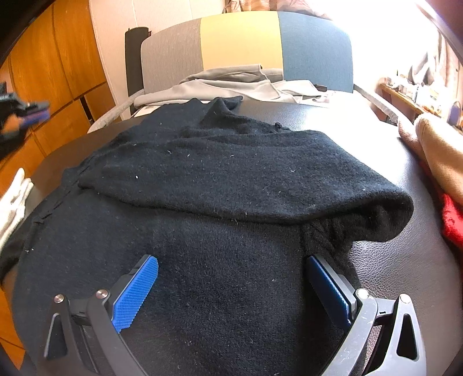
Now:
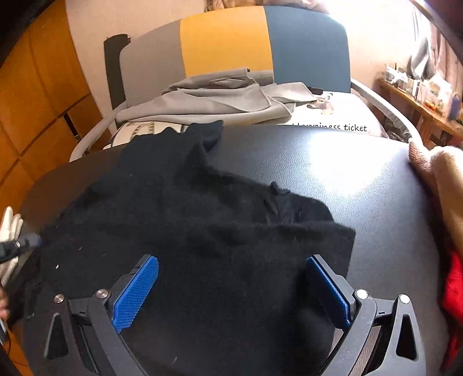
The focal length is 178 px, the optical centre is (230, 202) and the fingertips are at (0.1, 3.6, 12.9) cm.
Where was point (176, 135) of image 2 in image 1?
[200, 104]
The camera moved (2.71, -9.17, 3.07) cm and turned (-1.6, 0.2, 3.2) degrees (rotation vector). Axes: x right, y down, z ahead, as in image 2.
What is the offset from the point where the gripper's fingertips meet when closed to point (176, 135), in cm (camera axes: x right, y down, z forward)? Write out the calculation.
Match in image 1: (200, 104)
Lens distortion: too large to triangulate
Estimated depth ≈ 27.9 cm
Right of the camera ≈ -9.3 cm
Down from the camera ≈ -11.5 cm
Offset = (right, down, depth) − fingertips = (-9.3, -11.5, 27.9) − (0.1, 3.6, 12.9) = (-9.4, -15.1, 15.0) cm
If I closed now, would that point be between the fingertips? no
